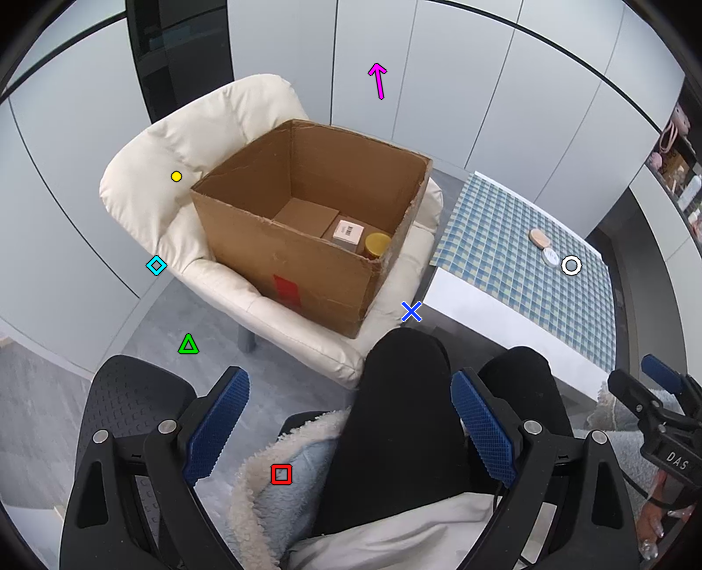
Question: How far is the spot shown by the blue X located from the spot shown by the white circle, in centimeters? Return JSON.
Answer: {"result_cm": 45.3}

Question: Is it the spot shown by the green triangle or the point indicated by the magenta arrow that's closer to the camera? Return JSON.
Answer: {"result": "spot shown by the green triangle"}

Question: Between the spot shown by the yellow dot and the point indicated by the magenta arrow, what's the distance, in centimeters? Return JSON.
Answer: {"result_cm": 131.7}

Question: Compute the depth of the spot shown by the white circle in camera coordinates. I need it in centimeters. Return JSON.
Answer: {"result_cm": 52.0}

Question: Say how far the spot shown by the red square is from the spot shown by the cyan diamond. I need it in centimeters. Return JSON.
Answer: {"result_cm": 95.8}

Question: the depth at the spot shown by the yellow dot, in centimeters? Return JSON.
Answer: {"result_cm": 37.6}

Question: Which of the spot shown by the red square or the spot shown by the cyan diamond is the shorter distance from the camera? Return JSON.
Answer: {"result": "spot shown by the red square"}

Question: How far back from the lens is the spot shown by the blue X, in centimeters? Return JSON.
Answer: {"result_cm": 56.3}

